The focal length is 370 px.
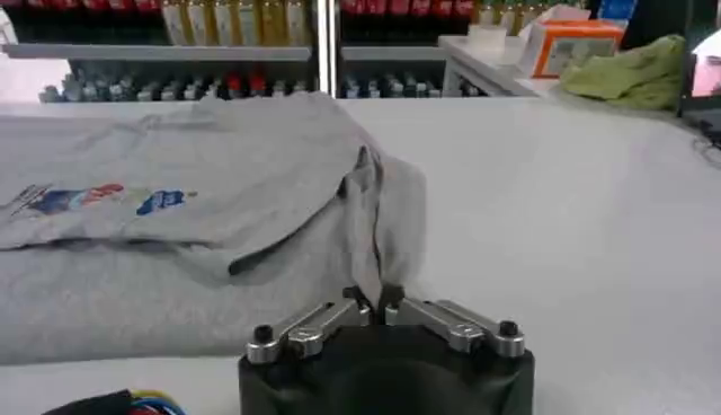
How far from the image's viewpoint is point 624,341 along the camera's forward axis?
0.700 feet

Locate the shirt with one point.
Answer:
(377, 213)

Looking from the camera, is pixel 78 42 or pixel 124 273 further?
pixel 78 42

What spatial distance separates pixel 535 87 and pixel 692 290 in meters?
0.505

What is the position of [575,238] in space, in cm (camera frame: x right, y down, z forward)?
(16.6, 1.9, 29.3)

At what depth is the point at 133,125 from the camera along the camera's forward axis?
1.401 ft

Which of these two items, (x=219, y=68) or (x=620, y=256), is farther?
(x=219, y=68)

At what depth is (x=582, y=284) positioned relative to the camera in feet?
0.823

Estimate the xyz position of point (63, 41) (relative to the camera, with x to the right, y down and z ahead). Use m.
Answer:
(-0.890, -0.512, 1.091)

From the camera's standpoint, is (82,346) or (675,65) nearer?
(82,346)

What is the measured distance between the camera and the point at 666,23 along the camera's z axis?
0.875 m

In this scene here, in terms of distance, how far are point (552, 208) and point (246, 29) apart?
1.120 m

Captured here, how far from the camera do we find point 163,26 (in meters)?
1.138

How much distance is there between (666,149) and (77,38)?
1453mm

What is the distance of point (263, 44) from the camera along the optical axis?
3.849ft

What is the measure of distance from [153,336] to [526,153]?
393 millimetres

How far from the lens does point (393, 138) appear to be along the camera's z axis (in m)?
0.441

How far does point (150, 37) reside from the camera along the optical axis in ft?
3.706
